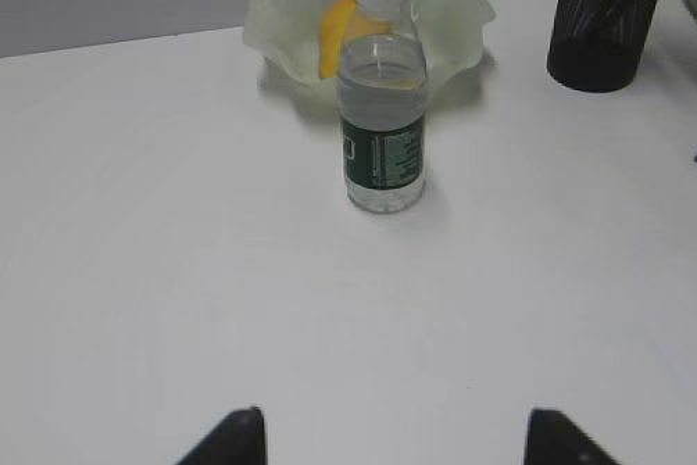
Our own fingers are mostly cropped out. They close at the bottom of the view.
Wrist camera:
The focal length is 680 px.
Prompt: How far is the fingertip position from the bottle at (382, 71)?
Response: Roughly 33.9 centimeters

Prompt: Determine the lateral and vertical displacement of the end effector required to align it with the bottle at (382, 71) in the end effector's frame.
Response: Left by 0.2 centimeters / up by 3.9 centimeters

